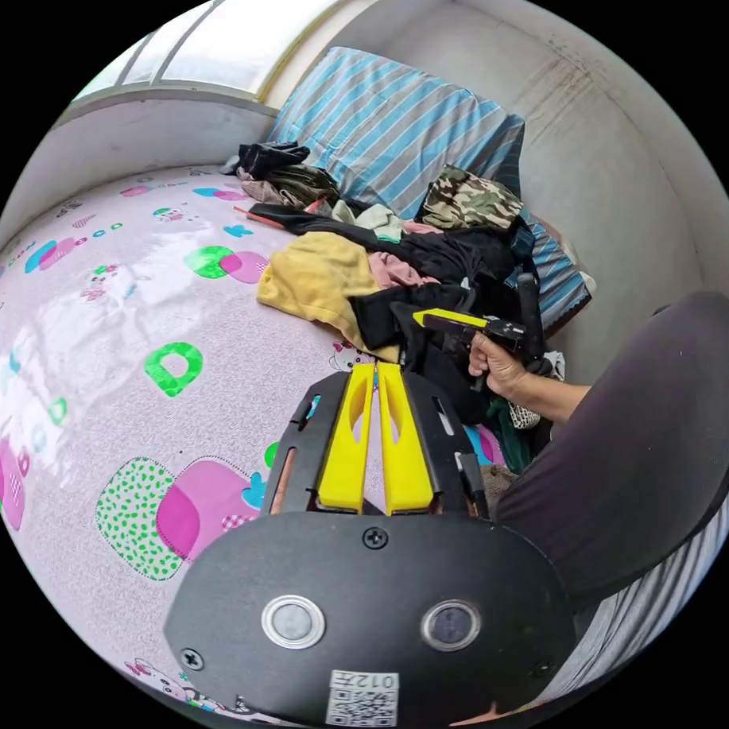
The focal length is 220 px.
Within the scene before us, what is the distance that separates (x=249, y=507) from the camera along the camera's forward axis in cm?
22.0

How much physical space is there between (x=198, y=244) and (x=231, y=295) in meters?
0.236

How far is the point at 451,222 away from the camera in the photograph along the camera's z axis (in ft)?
2.888

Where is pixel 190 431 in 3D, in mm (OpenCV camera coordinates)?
(-232, 87, 236)

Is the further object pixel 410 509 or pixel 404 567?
pixel 410 509

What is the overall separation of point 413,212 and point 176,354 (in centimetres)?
114.9

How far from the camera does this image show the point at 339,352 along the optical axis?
1.547ft

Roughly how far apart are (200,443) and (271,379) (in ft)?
0.503

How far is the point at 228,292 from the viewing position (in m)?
0.415

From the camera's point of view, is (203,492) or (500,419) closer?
(203,492)

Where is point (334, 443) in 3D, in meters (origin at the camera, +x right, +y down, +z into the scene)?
(-0.011, 0.029, 0.079)

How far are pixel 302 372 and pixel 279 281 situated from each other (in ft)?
0.738

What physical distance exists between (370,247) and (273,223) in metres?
0.364

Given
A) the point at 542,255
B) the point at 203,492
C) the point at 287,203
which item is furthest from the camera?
the point at 542,255

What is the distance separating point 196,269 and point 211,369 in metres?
0.282

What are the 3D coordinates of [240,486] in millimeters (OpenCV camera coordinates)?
(-157, 153, 231)

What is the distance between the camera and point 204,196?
0.607 metres

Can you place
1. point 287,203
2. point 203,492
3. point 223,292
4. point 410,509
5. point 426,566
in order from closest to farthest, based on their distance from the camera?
1. point 426,566
2. point 410,509
3. point 203,492
4. point 223,292
5. point 287,203

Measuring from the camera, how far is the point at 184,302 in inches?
13.62

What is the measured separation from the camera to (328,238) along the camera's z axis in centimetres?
61.6

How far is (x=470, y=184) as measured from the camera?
0.800m

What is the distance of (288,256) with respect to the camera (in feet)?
1.597

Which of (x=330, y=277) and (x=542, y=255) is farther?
(x=542, y=255)
